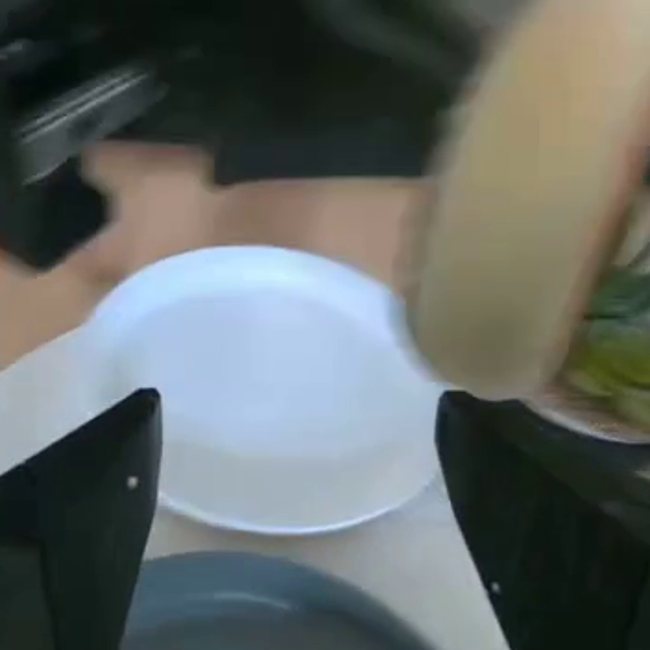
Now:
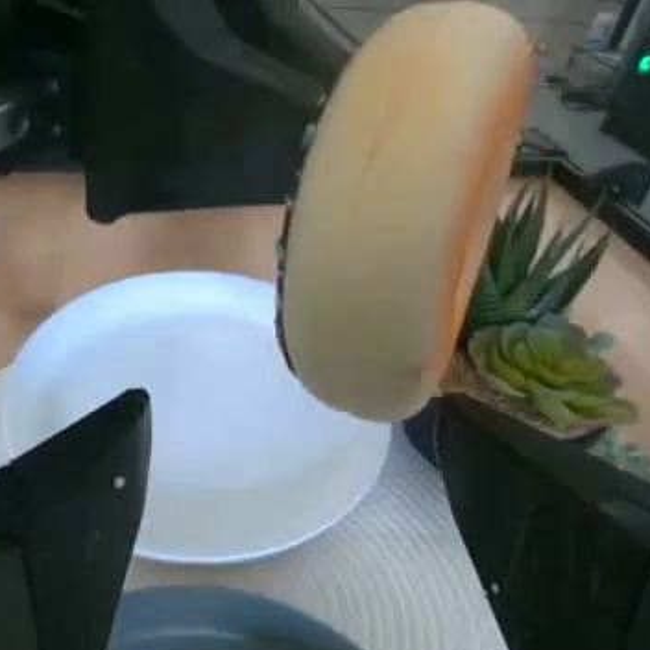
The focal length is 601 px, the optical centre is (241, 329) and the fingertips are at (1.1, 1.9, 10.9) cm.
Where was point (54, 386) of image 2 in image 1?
[123, 349]
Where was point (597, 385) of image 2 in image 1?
out of view
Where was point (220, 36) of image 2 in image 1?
[358, 7]
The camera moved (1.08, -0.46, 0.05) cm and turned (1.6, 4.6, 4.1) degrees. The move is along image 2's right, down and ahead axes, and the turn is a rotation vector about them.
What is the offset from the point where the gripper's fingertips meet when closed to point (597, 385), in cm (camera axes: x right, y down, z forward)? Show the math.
Match in image 1: out of view, so can't triangulate
Estimated depth ≈ 25.9 cm
Right of the camera ≈ 15.5 cm
Down from the camera ≈ 2.4 cm
From the fingertips = (right, down, depth) − fingertips = (15.5, 2.4, 25.9) − (1.1, 1.9, 10.9) = (14.4, 0.5, 15.0) cm
Between the fingers? no
